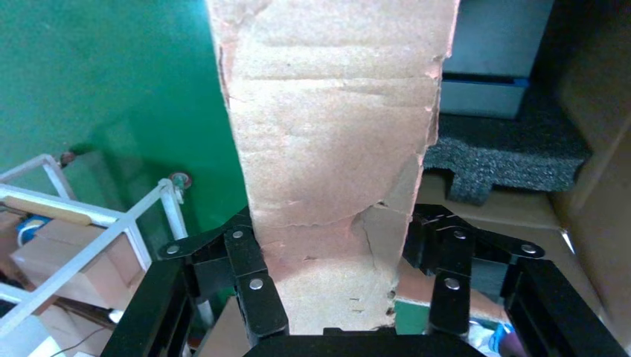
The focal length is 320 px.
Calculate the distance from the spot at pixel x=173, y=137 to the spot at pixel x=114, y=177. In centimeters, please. 51.6
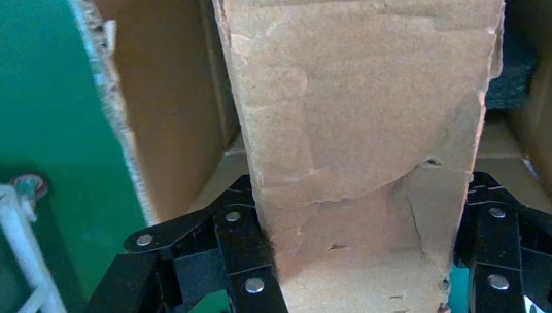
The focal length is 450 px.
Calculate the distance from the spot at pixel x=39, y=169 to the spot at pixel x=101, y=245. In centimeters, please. 31.1
